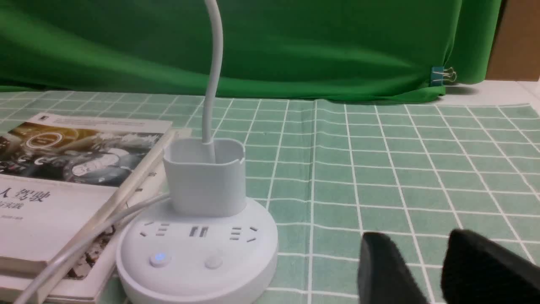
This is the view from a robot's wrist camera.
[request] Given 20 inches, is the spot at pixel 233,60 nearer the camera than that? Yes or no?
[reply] No.
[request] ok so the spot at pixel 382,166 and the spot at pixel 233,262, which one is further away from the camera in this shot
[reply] The spot at pixel 382,166.
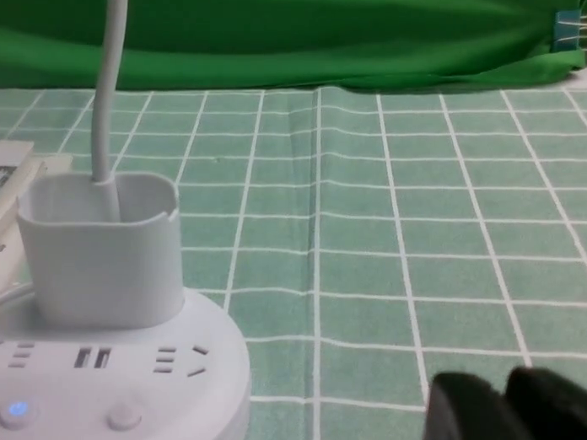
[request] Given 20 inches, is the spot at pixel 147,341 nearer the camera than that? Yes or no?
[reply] Yes.
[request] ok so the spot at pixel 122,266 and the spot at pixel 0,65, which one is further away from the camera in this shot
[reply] The spot at pixel 0,65.
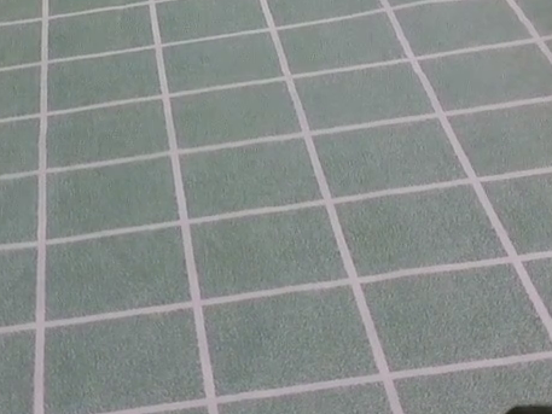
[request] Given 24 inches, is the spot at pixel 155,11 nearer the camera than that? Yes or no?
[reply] Yes.
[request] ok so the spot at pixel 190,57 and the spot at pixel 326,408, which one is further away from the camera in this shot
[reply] The spot at pixel 190,57.
